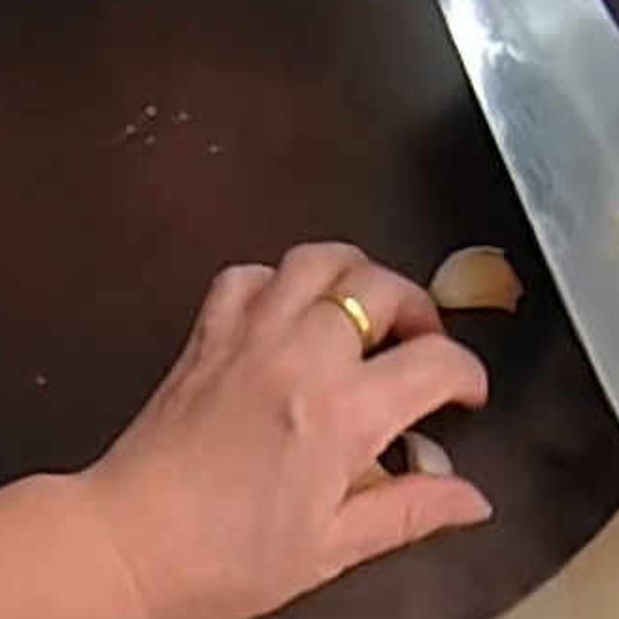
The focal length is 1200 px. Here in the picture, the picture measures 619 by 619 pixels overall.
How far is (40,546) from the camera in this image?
1.063 feet

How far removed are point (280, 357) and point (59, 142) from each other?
13.5 cm

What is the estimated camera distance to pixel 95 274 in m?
0.434

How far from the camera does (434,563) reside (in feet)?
1.360

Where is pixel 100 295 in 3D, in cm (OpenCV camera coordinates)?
(-7.5, -0.5, 43.3)

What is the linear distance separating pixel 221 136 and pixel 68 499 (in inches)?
6.29

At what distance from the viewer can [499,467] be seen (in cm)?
42.0

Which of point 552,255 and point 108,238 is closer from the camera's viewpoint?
point 552,255

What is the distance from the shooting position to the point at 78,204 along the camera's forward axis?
437mm

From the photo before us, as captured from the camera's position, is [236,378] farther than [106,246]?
No

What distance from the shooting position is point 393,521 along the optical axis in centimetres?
37.5

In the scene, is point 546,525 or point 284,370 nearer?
point 284,370

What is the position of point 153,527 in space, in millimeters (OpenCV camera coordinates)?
(-43, 59, 335)

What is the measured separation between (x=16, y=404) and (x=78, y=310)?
1.53 inches

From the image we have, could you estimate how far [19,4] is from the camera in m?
0.449

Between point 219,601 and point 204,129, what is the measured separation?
18.0 cm

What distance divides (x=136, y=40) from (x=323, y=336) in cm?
15.4

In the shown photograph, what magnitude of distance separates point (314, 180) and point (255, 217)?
2.6 cm

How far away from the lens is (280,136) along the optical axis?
44.5 centimetres

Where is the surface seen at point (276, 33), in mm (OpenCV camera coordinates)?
(-13, -106, 452)

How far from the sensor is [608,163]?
0.398 m
